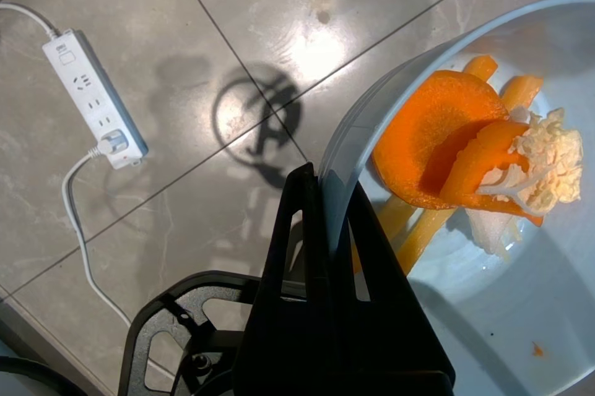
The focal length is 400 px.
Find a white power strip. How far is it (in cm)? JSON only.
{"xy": [70, 52], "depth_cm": 60.0}
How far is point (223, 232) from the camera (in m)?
0.733
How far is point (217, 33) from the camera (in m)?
0.629
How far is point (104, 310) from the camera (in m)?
0.776
